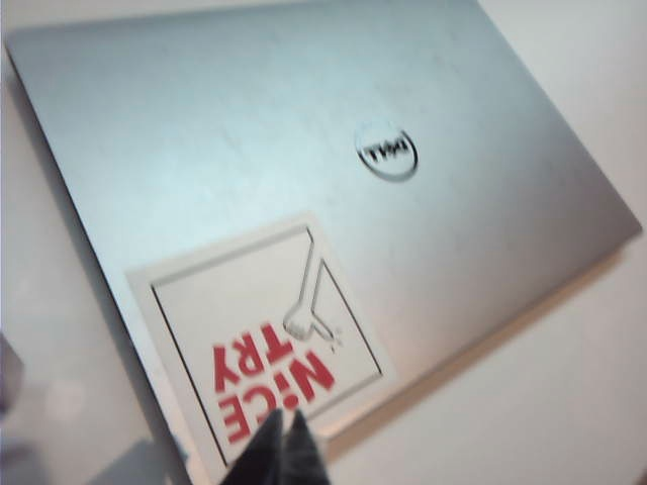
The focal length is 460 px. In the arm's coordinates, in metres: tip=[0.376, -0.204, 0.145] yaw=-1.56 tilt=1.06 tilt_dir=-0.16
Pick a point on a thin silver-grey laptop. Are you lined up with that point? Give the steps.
Thin silver-grey laptop: at (321, 191)
Going straight down, the gripper lands at: (230, 465)
Error right in the image ~ 0.028 m
Error up in the image ~ 0.129 m
Image right, in the arm's axes = (cos(yaw), sin(yaw)) = (cos(-1.56), sin(-1.56)) = (0.011, -1.000)
Image up, in the arm's axes = (-sin(yaw), cos(yaw)) = (1.000, 0.011)
Move = error right * image right + error up * image up = 0.028 * (0.011, -1.000) + 0.129 * (1.000, 0.011) = (0.129, -0.027) m
Goal = tip + move = (0.376, -0.204) + (0.129, -0.027) = (0.505, -0.231) m
Distance to move = sqrt(0.129**2 + (-0.027)**2) = 0.132 m
Lined up (within 0.02 m)? 0.132 >= 0.02, so no
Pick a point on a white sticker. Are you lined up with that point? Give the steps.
White sticker: at (255, 323)
Going straight down, the gripper lands at: (230, 465)
Error right in the image ~ 0.003 m
Error up in the image ~ 0.054 m
Image right, in the arm's axes = (cos(yaw), sin(yaw)) = (cos(-1.56), sin(-1.56)) = (0.011, -1.000)
Image up, in the arm's axes = (-sin(yaw), cos(yaw)) = (1.000, 0.011)
Move = error right * image right + error up * image up = 0.003 * (0.011, -1.000) + 0.054 * (1.000, 0.011) = (0.054, -0.002) m
Goal = tip + move = (0.376, -0.204) + (0.054, -0.002) = (0.430, -0.206) m
Distance to move = sqrt(0.054**2 + (-0.002)**2) = 0.054 m
Lined up (within 0.02 m)? 0.054 >= 0.02, so no
